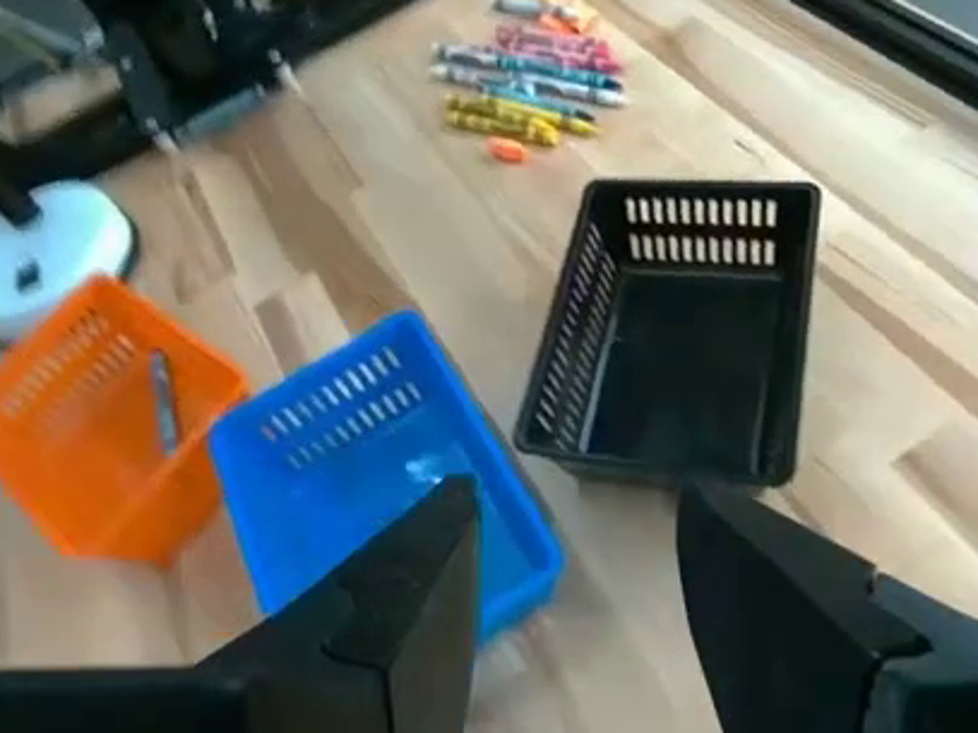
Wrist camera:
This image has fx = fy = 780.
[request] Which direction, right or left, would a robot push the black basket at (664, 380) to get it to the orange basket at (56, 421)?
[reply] Left
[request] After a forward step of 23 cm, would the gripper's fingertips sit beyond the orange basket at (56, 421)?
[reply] No
